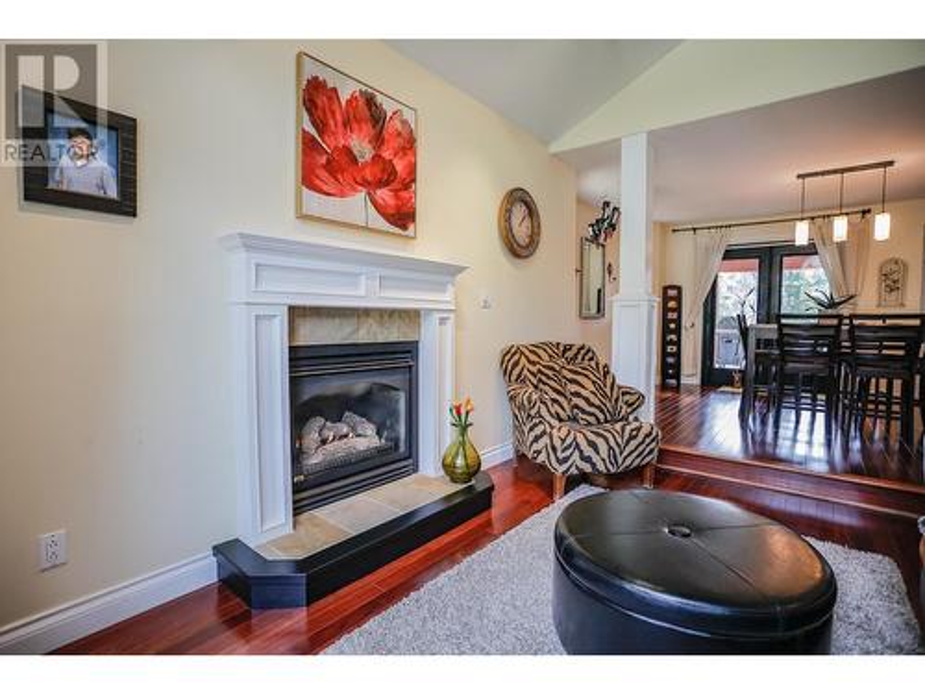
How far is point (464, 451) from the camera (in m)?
2.689
